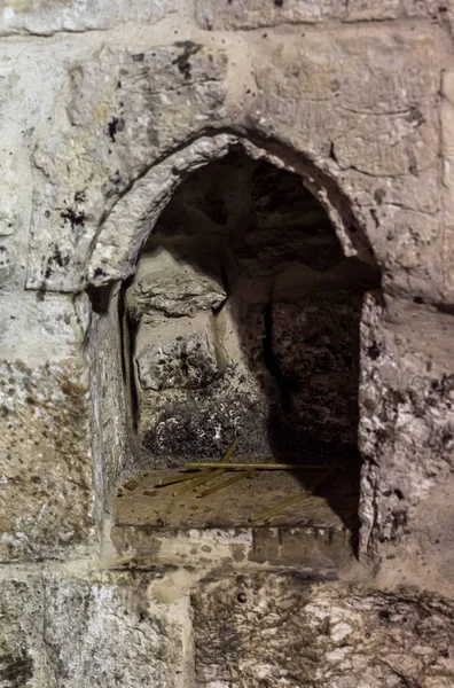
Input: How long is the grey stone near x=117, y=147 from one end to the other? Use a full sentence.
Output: Along its longest axis, the grey stone near x=117, y=147 measures 41cm.
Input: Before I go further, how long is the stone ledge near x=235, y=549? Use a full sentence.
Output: The real-world length of the stone ledge near x=235, y=549 comes to approximately 36cm.
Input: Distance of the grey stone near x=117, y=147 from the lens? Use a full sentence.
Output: The range from the camera to the grey stone near x=117, y=147 is 193cm.
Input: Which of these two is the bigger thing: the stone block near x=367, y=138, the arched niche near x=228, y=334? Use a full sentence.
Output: The larger object between the stone block near x=367, y=138 and the arched niche near x=228, y=334 turns out to be the arched niche.
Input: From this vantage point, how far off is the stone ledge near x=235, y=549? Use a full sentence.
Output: The distance between the lens and the stone ledge near x=235, y=549 is 208cm.
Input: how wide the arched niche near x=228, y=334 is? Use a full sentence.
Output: The breadth of the arched niche near x=228, y=334 is about 45cm.
